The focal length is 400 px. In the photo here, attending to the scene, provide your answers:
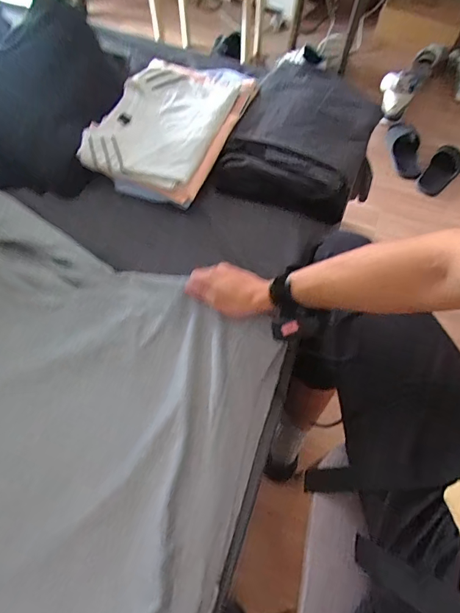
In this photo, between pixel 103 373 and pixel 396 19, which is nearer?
pixel 103 373

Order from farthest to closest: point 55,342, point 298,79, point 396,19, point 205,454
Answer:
point 396,19 → point 298,79 → point 55,342 → point 205,454

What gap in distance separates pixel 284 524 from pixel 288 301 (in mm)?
614

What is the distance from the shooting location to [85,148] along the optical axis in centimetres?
76.1

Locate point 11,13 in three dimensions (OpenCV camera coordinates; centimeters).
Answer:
(-56.2, -75.5, 103.0)

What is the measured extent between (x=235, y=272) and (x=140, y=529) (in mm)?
374

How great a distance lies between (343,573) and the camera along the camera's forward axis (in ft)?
1.641

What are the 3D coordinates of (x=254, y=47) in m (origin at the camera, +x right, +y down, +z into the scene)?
(0.102, -1.072, 1.656)

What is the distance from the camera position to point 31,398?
605 millimetres

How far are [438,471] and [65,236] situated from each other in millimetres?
670

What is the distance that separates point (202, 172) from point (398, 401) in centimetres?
51.8

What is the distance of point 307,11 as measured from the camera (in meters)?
1.796

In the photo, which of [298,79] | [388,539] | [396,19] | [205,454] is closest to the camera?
[388,539]

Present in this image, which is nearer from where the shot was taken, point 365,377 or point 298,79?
point 365,377

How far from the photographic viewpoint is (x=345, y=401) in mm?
581

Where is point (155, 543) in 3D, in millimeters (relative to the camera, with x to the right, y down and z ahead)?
(-93, 296, 501)

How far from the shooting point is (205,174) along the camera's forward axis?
0.756 metres

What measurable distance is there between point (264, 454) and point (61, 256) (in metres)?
0.472

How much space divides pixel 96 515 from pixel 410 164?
1.436 m

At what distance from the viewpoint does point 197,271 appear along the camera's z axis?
63.1cm

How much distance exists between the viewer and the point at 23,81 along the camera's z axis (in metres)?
0.865

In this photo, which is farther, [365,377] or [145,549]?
[365,377]

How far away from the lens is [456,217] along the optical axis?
1348 mm
